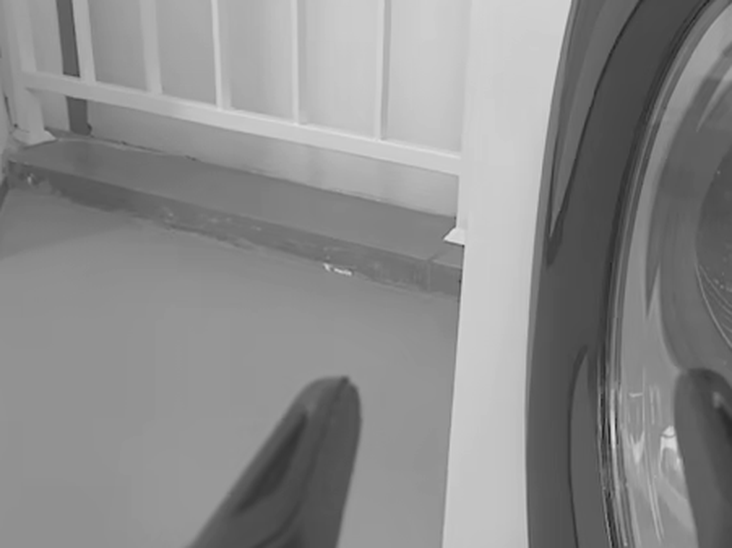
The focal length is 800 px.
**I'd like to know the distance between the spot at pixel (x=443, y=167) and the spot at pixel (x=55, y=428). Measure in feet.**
roughly 2.7 ft

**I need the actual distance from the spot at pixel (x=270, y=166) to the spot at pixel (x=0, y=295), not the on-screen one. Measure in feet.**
Just about 2.0 ft.

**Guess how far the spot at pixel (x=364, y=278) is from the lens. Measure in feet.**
Depth: 5.3 ft.

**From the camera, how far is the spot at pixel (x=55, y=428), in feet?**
3.7 ft from the camera.

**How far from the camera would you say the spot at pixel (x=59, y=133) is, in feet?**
Depth: 6.9 ft.

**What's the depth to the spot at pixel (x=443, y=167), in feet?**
About 5.2 ft.

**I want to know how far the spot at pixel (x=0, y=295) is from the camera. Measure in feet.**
5.0 ft or so.

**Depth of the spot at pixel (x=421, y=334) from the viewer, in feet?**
About 4.5 ft.

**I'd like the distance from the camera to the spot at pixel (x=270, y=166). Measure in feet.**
Its depth is about 6.1 ft.

